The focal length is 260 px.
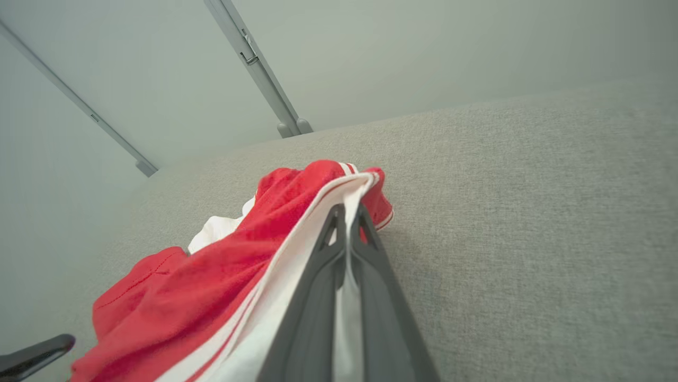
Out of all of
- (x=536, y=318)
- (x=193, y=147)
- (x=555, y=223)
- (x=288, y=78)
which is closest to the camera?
(x=536, y=318)

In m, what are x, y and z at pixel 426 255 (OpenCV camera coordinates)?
(0.057, 0.044, 0.169)

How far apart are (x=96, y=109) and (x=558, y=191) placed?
4.422ft

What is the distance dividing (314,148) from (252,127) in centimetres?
53.5

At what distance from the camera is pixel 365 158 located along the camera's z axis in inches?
10.87

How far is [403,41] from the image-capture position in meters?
0.501

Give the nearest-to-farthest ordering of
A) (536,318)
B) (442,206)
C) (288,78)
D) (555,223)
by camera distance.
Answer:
(536,318), (555,223), (442,206), (288,78)

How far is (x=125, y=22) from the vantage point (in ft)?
2.135

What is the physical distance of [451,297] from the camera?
0.476ft

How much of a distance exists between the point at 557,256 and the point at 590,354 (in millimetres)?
49

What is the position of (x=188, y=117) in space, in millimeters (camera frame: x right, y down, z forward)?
(-489, -233, 848)

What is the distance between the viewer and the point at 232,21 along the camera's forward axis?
0.583m

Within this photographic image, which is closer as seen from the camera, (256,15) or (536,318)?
(536,318)

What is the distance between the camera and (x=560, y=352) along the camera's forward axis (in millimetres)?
112

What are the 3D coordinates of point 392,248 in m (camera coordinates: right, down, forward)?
(0.038, 0.041, 0.182)

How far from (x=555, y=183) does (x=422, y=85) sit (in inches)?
17.15

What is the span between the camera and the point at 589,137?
7.52 inches

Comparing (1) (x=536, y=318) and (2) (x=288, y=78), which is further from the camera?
(2) (x=288, y=78)

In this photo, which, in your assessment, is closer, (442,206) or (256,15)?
(442,206)

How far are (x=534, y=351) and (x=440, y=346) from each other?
0.042 m

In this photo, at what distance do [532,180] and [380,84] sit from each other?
462mm

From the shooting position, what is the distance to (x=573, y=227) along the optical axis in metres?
0.148

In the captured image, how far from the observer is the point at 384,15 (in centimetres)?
47.9
